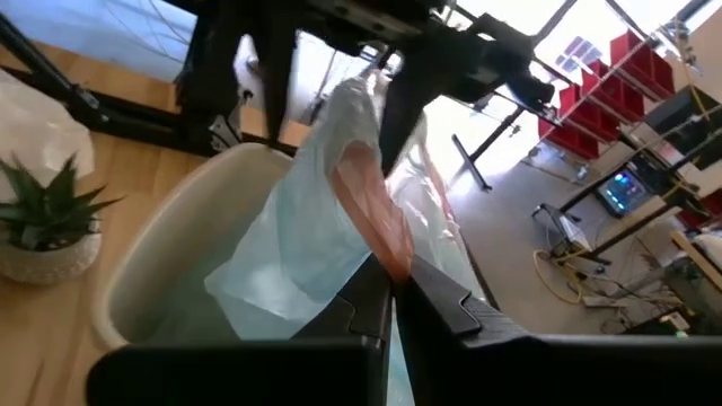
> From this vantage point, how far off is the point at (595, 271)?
I'd say 3.068 meters.
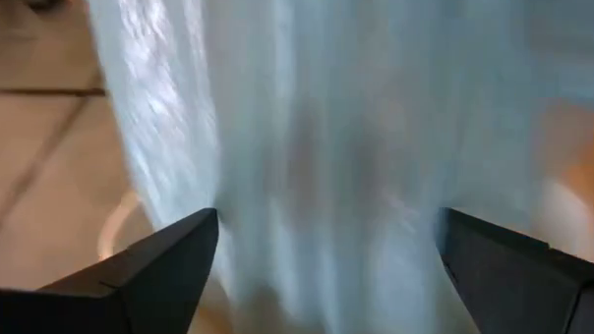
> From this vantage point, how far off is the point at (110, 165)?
I'd say 1.725 meters.
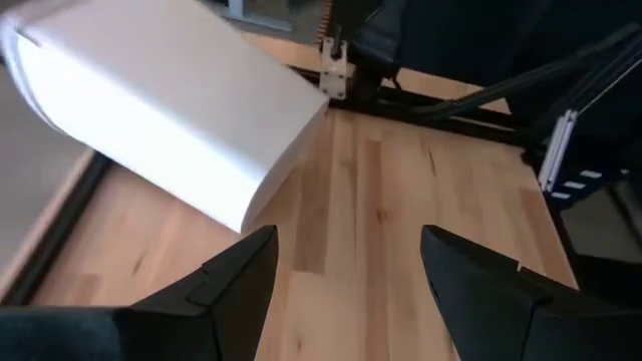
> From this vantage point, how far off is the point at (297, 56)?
I'd say 0.681 meters.
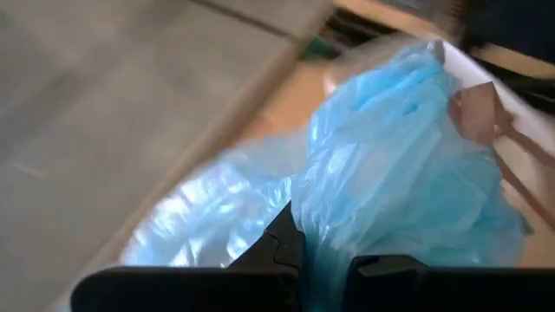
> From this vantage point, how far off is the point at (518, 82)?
I'd say 0.659 meters.
